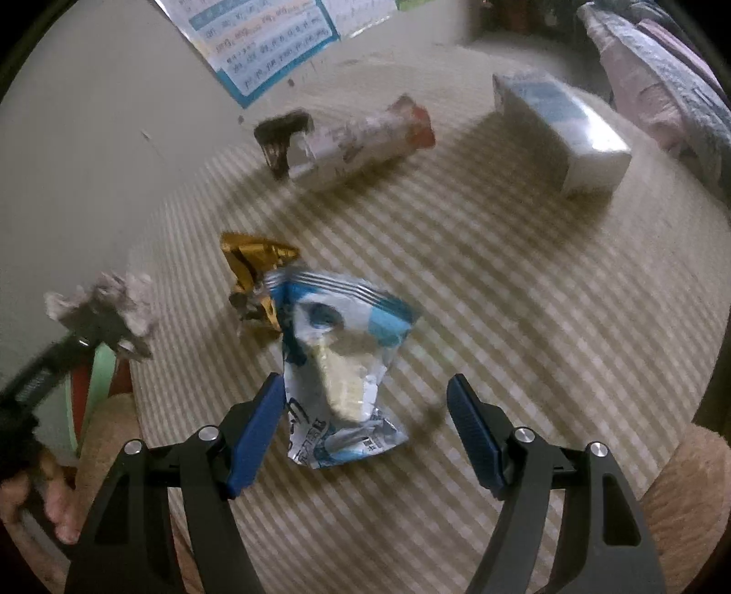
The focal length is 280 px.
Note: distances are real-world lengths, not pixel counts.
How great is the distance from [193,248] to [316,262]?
0.149 m

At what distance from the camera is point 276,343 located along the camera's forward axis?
16.1 centimetres

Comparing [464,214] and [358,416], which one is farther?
[464,214]

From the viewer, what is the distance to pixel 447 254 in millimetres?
146

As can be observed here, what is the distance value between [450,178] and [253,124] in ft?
0.930

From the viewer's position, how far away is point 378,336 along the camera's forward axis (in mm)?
124

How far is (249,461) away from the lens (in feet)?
0.235

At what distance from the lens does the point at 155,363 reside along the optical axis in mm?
195

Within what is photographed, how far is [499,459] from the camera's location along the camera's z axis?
0.213 ft

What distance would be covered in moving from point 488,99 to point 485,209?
13.7 centimetres

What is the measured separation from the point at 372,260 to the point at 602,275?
0.136 metres

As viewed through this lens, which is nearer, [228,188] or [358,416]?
[358,416]

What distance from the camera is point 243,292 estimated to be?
0.496 feet

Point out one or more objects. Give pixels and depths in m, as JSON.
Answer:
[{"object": "gold wrapper", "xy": [256, 269], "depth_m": 0.152}, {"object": "white carton", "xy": [562, 132], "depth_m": 0.107}]

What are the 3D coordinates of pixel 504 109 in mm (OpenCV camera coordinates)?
(108, -155, 157)

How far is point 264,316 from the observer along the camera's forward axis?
0.487 ft

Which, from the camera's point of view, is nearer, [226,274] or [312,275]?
[312,275]

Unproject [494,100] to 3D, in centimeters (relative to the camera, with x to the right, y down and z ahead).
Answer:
(10.6, -17.1, 16.5)
